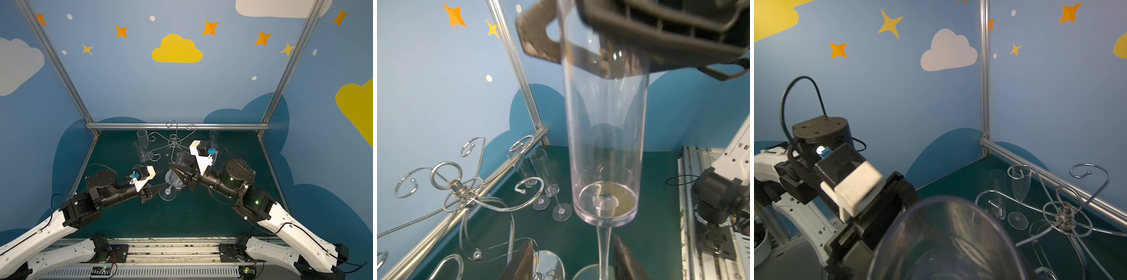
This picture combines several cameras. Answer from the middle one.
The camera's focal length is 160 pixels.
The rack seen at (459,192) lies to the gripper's left.
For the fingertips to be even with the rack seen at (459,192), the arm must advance 10.6 cm.
